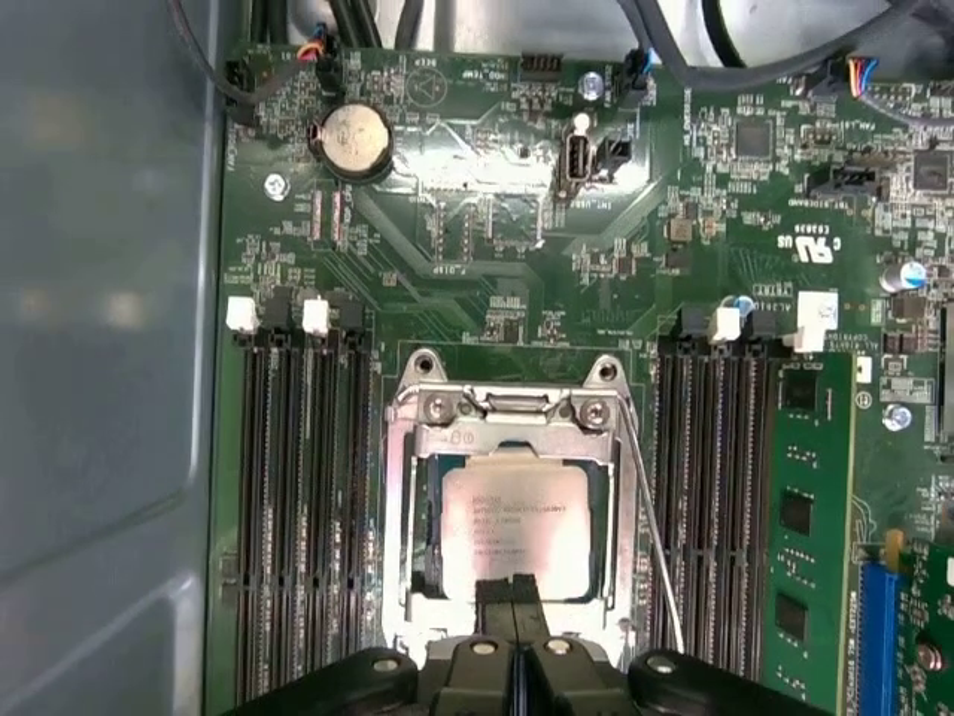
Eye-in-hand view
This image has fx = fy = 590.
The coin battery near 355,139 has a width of 0.9 inches.
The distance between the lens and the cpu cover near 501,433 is 6.8 inches.
